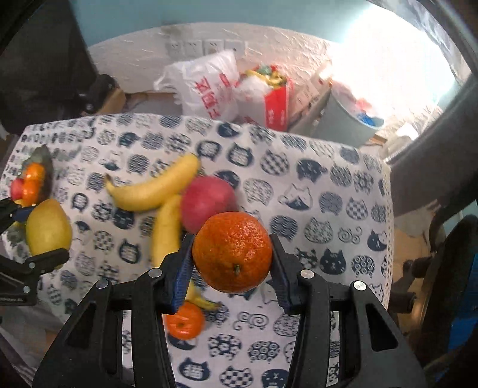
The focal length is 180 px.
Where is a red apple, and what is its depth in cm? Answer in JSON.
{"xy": [209, 195], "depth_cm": 19.2}
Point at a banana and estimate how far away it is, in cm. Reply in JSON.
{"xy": [142, 197], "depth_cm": 22.5}
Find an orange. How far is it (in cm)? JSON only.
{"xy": [231, 247], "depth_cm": 8.8}
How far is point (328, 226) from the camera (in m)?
0.235
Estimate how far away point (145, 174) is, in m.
0.266
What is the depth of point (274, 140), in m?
0.262
